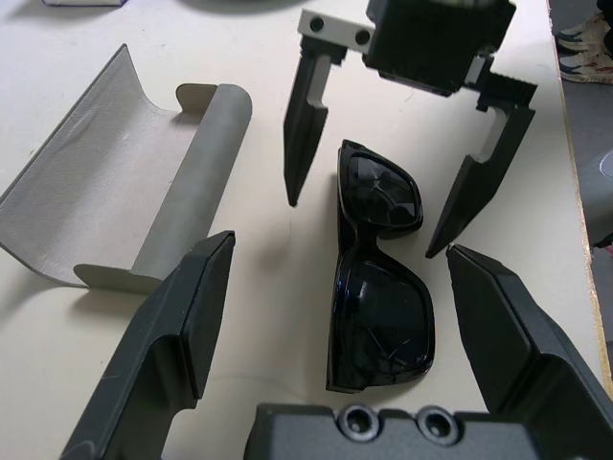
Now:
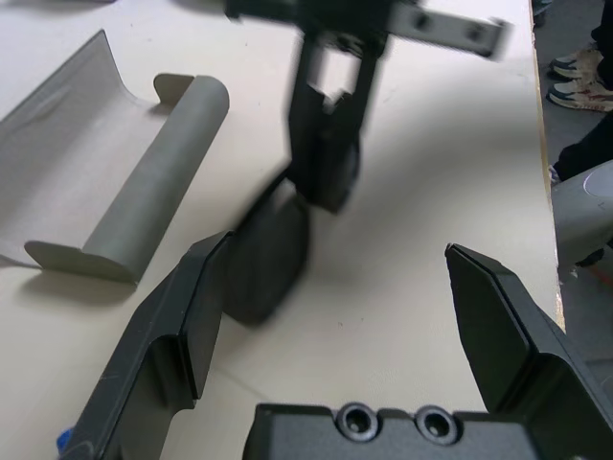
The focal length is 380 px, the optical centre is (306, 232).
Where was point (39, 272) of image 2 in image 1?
[86, 291]
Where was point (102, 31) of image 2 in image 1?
[124, 45]
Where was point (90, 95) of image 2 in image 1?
[117, 110]
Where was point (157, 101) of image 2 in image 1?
[179, 110]
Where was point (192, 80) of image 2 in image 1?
[216, 89]
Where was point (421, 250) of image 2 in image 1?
hidden
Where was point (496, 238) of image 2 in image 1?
[529, 237]
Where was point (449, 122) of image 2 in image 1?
[473, 119]
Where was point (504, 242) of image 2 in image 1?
[537, 242]
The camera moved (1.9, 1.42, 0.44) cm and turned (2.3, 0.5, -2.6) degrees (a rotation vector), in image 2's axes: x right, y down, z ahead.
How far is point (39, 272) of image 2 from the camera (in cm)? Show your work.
Match in image 1: (86, 291)
Lens distortion: small
Corrected for the turn = (86, 291) rotated by (-2.3, -0.5, 2.6) degrees = (77, 297)
Disparity in x = 77 - 39 = 38 px
Pixels from centre = 77 - 306 = -229 px
Depth = (focal length * move right - pixels from centre * move ahead) / disparity = (380 * 1.9 - (-229) * 0.44) / 38 = (722 - (-100.76)) / 38 = 822.76 / 38 = 21.7 cm
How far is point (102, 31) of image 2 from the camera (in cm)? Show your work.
Match in image 1: (124, 45)
Lens distortion: small
Corrected for the turn = (124, 45) rotated by (-2.3, -0.5, 2.6) degrees = (132, 55)
Disparity in x = 132 - 102 = 30 px
Pixels from centre = 132 - 306 = -174 px
Depth = (focal length * move right - pixels from centre * move ahead) / disparity = (380 * 1.9 - (-174) * 0.44) / 30 = (722 - (-76.56)) / 30 = 798.56 / 30 = 26.6 cm
